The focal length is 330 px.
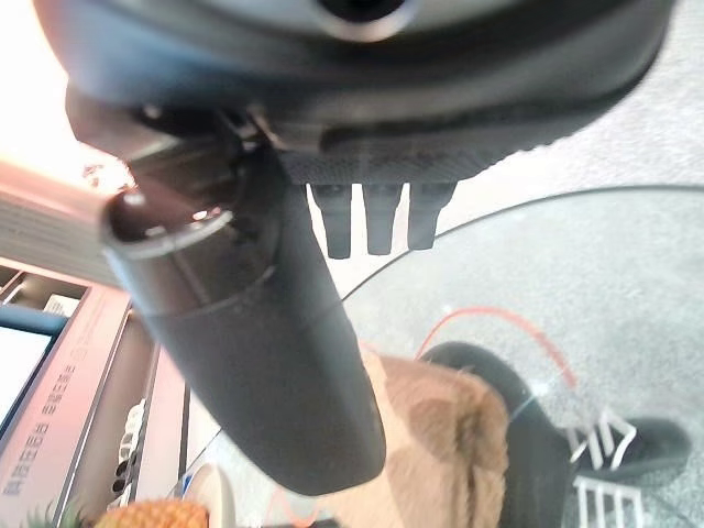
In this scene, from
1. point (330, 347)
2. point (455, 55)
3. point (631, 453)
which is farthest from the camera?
point (631, 453)

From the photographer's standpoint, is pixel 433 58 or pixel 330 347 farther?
pixel 330 347

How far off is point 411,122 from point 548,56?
0.019 m

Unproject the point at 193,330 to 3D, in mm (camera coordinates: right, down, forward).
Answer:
(-25, 9, 52)

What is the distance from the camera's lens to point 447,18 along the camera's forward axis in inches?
1.60

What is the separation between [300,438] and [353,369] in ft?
0.059

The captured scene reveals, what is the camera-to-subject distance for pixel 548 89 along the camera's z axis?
4.7cm

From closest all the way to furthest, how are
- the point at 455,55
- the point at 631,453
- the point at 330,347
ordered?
the point at 455,55 < the point at 330,347 < the point at 631,453

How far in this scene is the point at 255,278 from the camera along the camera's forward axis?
5.0 centimetres

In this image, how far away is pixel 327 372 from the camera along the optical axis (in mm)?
65

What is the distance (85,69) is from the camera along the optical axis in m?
0.043

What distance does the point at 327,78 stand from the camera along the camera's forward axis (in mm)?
44

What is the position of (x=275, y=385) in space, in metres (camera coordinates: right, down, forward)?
(-0.014, 0.020, 0.061)

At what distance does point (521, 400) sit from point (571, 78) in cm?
16.4

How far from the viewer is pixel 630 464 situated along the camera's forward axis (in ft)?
0.483

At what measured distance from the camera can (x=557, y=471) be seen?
16.0cm

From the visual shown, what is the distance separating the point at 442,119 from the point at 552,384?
0.173m

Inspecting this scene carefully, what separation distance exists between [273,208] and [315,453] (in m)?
0.055

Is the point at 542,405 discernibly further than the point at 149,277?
Yes

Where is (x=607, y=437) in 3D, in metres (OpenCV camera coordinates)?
(0.126, 0.080, 0.162)

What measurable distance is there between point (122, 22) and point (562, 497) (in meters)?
0.213

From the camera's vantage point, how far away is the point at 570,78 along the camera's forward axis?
4.6 centimetres

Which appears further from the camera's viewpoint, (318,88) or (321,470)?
(321,470)
